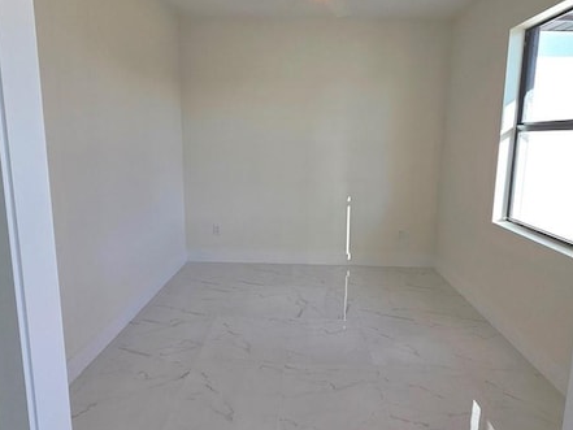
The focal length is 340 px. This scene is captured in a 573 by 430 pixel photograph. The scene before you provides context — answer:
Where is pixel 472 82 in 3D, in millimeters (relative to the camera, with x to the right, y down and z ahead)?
(1741, -1244, 2980)

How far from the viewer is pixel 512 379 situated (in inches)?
84.8

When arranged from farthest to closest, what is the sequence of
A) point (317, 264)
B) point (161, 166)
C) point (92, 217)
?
point (317, 264), point (161, 166), point (92, 217)

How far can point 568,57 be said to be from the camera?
201 cm

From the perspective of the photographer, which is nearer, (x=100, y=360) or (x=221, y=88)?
(x=100, y=360)

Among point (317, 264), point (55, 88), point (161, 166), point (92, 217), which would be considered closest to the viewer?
point (55, 88)

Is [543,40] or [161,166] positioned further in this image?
[161,166]

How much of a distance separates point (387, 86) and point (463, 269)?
2.08 meters

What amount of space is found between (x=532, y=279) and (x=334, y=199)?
2.13 meters

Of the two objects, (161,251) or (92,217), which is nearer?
(92,217)

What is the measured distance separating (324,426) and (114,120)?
2.41 meters

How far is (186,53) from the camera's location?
3728 mm

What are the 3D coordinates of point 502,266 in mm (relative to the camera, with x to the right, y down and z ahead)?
(1691, 395, 2622)

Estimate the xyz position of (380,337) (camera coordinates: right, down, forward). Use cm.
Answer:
(71, 90, 263)

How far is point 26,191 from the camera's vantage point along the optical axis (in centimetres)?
83

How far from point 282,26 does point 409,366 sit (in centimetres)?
343

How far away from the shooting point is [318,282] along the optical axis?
11.9 feet

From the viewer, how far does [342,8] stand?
3.16 meters

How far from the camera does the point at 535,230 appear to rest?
7.81ft

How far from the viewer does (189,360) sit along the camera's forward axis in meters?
2.40

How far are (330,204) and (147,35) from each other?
2517 mm

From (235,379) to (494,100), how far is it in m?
2.81

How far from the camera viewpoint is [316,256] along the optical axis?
4137mm
